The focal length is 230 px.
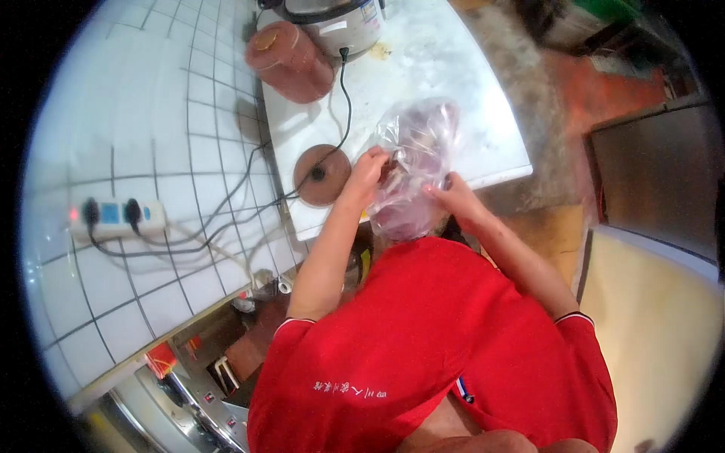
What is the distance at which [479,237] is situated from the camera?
401 mm

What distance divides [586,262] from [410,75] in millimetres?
2066

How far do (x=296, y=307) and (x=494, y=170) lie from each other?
20.75 inches

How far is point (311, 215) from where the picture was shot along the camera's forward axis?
0.590m

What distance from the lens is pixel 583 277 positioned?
4.900 ft

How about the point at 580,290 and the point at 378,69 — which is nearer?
the point at 378,69

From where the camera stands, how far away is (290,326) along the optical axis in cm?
31.9

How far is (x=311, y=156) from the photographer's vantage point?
0.550 m

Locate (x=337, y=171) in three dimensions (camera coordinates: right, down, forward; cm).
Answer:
(-10.0, -14.6, 54.5)

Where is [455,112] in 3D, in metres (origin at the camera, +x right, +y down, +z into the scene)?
(0.158, -0.248, 0.421)

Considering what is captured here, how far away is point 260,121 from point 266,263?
474 millimetres

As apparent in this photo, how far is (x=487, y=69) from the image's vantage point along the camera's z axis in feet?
1.527

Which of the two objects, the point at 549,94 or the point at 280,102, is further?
the point at 549,94

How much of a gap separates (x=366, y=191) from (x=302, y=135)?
0.295 m

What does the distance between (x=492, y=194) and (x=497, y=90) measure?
1.015m

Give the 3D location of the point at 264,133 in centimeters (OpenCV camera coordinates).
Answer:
(-38.0, -32.7, 65.8)

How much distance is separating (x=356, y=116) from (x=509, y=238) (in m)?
0.449

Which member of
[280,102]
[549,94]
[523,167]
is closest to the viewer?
[523,167]

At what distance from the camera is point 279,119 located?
22.20 inches

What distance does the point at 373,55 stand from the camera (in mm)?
507

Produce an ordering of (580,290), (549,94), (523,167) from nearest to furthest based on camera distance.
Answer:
(523,167) → (549,94) → (580,290)

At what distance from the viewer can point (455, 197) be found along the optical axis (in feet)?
1.349
